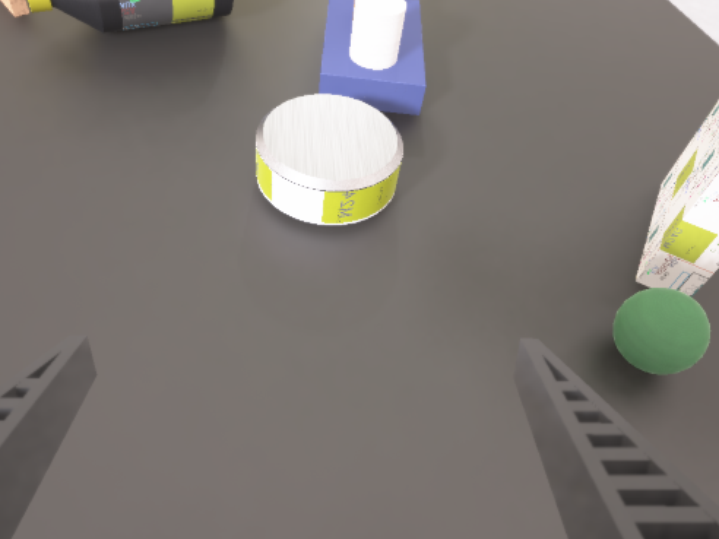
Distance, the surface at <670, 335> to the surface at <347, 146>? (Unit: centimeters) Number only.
19.0

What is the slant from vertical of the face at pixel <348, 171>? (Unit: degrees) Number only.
89

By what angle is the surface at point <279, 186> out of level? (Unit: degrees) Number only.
90

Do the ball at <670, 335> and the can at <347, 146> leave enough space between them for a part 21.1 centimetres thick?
no

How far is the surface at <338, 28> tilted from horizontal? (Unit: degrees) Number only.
0

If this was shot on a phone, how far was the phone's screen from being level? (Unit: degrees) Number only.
40

